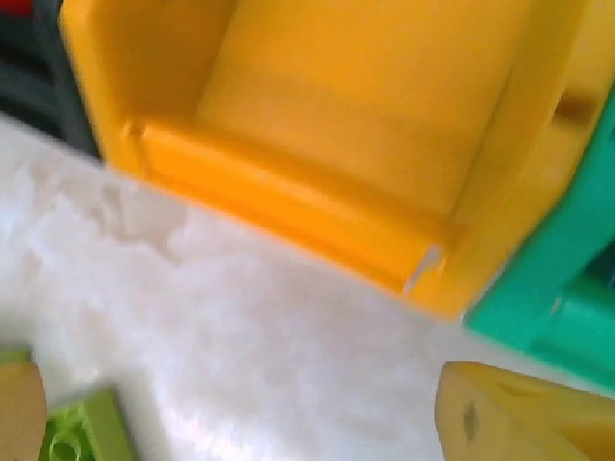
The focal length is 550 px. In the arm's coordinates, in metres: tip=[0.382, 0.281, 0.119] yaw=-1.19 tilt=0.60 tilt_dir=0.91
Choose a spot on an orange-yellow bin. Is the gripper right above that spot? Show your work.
Orange-yellow bin: pixel (378, 85)
Where the gripper would land: (338, 299)
Offset right in the image ≈ 0.017 m
Offset up in the image ≈ 0.074 m
Image right, in the arm's axes = (cos(yaw), sin(yaw)) = (cos(-1.19), sin(-1.19)) = (0.372, -0.928)
Image up, in the arm's axes = (-sin(yaw), cos(yaw)) = (0.928, 0.372)
Move = offset right × image right + offset up × image up = 0.017 × (0.372, -0.928) + 0.074 × (0.928, 0.372) = (0.075, 0.012) m
Goal = tip + move = (0.382, 0.281) + (0.075, 0.012) = (0.457, 0.293) m
Distance to move = √(0.075² + 0.012²) = 0.076 m
Lined up (within 0.02 m)? 0.076 ≥ 0.02, so no
